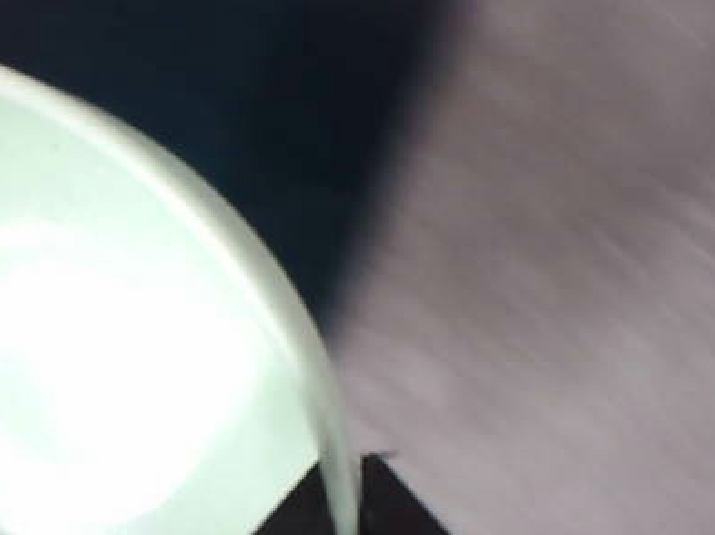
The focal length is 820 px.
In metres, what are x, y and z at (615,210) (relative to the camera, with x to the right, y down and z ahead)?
(0.079, -0.017, 0.252)

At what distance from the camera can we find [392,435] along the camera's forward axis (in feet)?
0.862

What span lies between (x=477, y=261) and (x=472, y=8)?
0.077 metres

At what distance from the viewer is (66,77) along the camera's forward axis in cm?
27.0

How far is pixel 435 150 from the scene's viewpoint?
258 mm

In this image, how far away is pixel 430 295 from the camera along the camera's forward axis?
0.260m

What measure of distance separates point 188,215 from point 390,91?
0.165 m

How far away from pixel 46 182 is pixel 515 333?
0.160 meters

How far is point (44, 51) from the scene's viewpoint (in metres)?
0.271

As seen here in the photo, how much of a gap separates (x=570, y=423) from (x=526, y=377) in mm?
19

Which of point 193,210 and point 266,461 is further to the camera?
point 266,461

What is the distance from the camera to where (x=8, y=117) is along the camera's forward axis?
0.422 feet

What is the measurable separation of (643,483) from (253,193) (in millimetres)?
151

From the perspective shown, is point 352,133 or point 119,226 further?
point 352,133

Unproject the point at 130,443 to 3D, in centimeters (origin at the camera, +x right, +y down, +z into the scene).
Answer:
(-4.3, 3.3, 15.5)

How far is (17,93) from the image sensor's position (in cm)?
10.2

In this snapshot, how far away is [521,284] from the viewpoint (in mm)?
256

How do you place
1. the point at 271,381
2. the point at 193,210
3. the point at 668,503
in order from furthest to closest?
the point at 668,503 > the point at 271,381 > the point at 193,210

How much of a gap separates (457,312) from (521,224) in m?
0.034

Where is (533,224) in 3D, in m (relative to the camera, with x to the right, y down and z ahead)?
(0.055, -0.013, 0.255)

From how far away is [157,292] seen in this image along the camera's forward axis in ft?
0.474

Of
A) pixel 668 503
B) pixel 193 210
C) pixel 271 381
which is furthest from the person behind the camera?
pixel 668 503

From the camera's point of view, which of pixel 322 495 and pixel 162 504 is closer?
pixel 322 495
